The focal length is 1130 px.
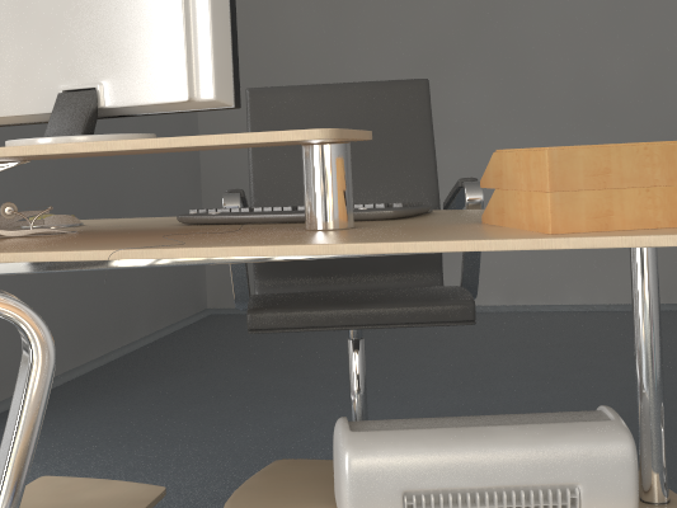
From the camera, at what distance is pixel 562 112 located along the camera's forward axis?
593 cm

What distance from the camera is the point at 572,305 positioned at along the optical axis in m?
6.00

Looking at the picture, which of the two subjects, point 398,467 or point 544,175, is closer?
point 544,175

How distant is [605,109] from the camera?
589 cm

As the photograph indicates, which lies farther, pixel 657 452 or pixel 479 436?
pixel 657 452

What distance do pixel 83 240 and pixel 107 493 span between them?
0.85 metres

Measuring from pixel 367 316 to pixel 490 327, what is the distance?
3.21 meters

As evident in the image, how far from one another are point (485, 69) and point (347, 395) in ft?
8.26

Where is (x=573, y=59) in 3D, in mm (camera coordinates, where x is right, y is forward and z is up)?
(1202, 5893, 1006)

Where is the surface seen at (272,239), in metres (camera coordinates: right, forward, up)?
(-0.10, 1.67, 0.02)

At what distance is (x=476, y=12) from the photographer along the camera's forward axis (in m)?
5.96

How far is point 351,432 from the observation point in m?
1.73

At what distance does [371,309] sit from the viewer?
2418mm

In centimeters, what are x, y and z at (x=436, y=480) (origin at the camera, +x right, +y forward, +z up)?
(14, 170, -33)

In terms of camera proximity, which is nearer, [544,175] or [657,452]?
[544,175]

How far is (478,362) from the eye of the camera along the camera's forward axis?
15.2ft

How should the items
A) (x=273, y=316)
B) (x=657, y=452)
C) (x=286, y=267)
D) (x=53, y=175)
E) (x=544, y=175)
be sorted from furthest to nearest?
1. (x=53, y=175)
2. (x=286, y=267)
3. (x=273, y=316)
4. (x=657, y=452)
5. (x=544, y=175)

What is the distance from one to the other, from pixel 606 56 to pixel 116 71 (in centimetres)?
450

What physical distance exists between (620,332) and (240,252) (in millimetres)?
3978

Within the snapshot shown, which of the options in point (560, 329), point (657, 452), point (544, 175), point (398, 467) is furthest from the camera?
point (560, 329)

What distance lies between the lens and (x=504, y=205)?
5.64ft

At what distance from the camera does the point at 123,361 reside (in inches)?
194

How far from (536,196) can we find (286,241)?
1.15 ft
